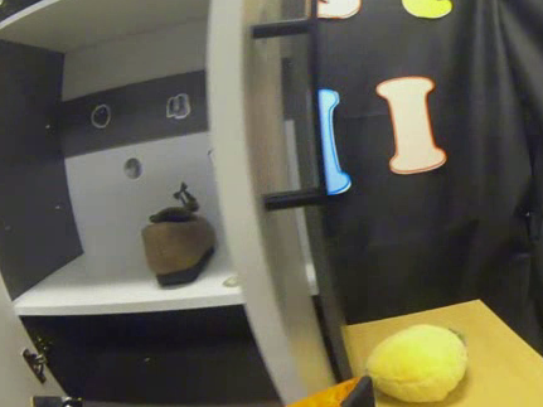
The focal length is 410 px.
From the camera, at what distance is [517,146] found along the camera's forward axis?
37.51 inches

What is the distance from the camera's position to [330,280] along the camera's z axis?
422 millimetres

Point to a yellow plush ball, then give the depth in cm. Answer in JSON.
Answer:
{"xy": [416, 363], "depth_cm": 58.0}

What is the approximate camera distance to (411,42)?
1.04m

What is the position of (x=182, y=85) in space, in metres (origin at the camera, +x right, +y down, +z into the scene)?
(-0.184, -0.233, 0.706)

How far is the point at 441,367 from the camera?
56.1 centimetres

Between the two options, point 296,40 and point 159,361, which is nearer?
point 296,40

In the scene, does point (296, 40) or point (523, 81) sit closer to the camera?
point (296, 40)

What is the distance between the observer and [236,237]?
176 mm

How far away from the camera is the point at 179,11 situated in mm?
610

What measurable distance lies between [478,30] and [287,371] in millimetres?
1260

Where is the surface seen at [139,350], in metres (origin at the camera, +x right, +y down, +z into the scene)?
(-0.290, 0.297, 0.711)

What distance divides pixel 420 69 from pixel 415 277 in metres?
0.68

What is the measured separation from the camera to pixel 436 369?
1.838 ft

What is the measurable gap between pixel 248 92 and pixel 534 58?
1042 millimetres

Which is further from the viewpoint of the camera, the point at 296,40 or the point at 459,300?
the point at 459,300

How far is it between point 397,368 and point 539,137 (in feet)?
2.57

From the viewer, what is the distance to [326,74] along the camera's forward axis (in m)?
1.00
